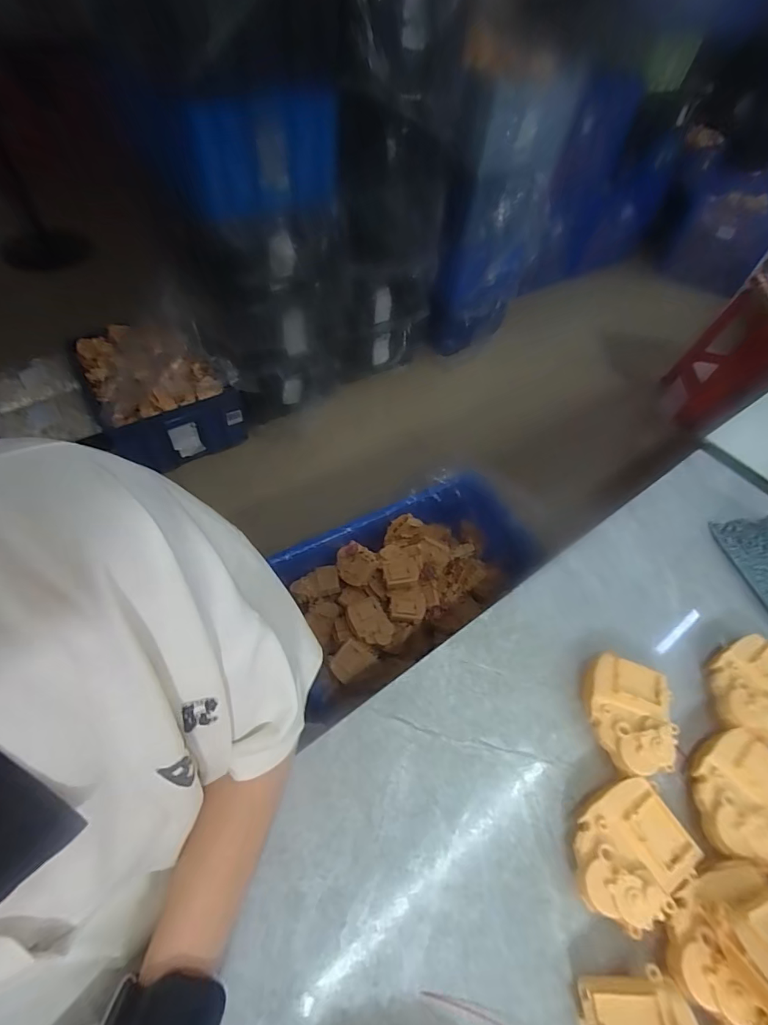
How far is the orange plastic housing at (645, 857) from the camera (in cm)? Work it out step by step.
Opposite edges: (586, 803), (669, 913)
Real size ≈ 10.5 cm
Size in the image = sqrt((669 - 586)^2 + (913 - 803)^2) = 138 px
Focal length ≈ 450 px
Distance = focal length * real size / size in the image = 450 * 10.5 / 138 = 34.2 cm
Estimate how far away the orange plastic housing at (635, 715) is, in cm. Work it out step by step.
Opposite edges: (610, 652), (648, 777)
Real size ≈ 11.6 cm
Size in the image = sqrt((648 - 610)^2 + (777 - 652)^2) = 131 px
Distance = focal length * real size / size in the image = 450 * 11.6 / 131 = 39.8 cm
